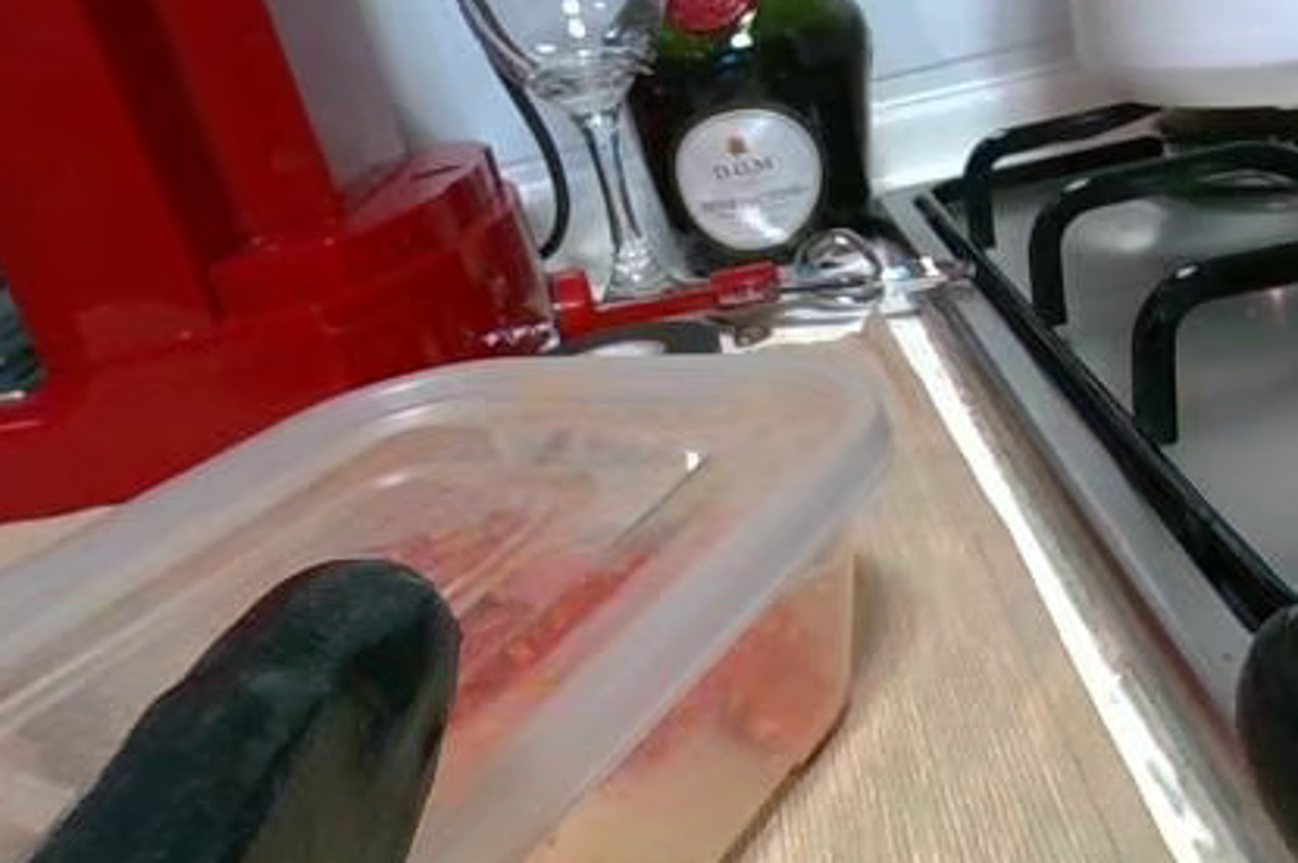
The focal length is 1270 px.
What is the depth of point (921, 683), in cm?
23.1
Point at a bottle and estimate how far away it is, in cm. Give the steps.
Position in the image: (749, 107)
Endpoints: (661, 37), (867, 37)
Apparent span = 867 - 661 = 206 px
Actual span: about 8.2 cm
Depth = focal length * actual span / apparent span = 1270 * 8.2 / 206 = 50.6 cm
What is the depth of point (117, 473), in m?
0.42
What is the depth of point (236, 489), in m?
0.23
